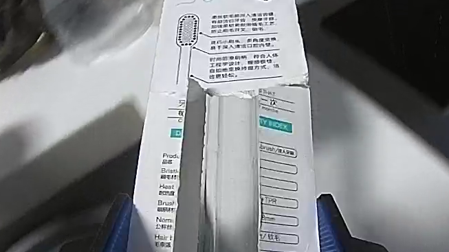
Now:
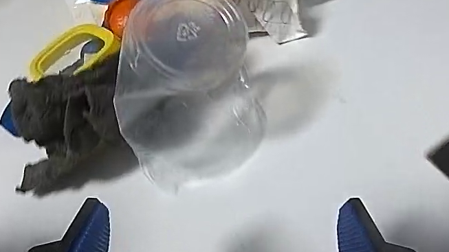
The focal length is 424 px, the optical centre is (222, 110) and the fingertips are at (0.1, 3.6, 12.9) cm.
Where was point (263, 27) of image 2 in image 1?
out of view
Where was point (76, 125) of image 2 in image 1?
[15, 13]
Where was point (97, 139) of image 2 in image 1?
[32, 30]
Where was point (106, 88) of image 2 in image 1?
out of view
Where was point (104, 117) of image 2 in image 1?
[33, 7]
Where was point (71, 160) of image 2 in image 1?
[10, 42]
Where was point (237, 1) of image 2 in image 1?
out of view
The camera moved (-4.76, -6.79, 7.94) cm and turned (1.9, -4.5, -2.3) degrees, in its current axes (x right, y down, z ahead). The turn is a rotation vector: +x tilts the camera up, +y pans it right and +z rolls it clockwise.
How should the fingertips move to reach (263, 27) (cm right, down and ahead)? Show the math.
Same point in image 1: out of view, so can't triangulate
Depth by eye ≈ 28.1 cm
Right of the camera = (x - centre x) · depth / focal length = (263 - 222) · 28.1 / 424 = 2.7 cm
Down from the camera = (y - centre y) · depth / focal length = (27 - 110) · 28.1 / 424 = -5.5 cm
Offset = (right, down, depth) - fingertips = (2.7, -5.5, 28.1) - (0.1, 3.6, 12.9) = (2.6, -9.1, 15.2) cm
Would the fingertips close on that exact spot? no
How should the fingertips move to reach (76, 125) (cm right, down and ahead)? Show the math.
Same point in image 1: (15, 13)
Lens distortion: too large to triangulate
Depth by eye ≈ 19.2 cm
Right of the camera ≈ -6.9 cm
Down from the camera ≈ 0.7 cm
Offset = (right, down, depth) - fingertips = (-6.9, 0.7, 19.2) - (0.1, 3.6, 12.9) = (-7.0, -2.9, 6.3) cm
Would the fingertips close on that exact spot? no
